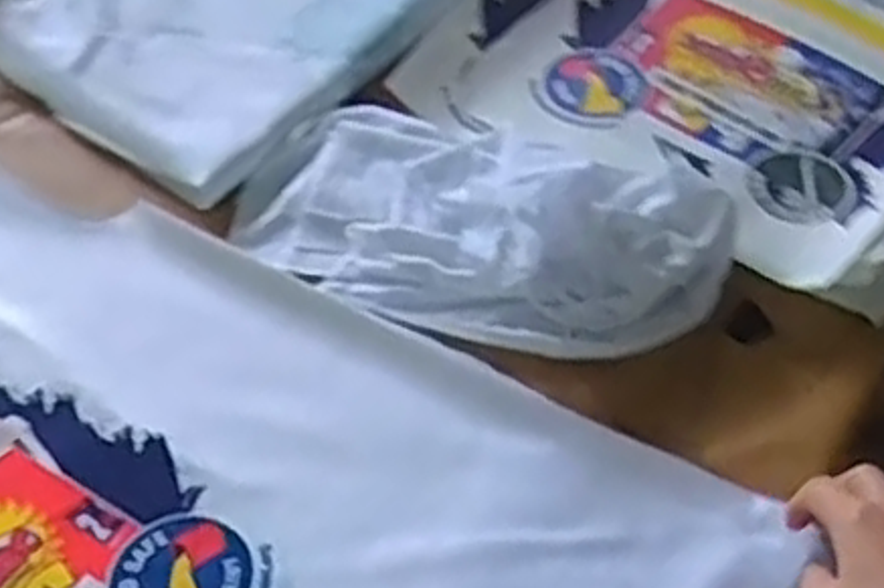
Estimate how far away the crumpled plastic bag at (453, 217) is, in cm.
77.0
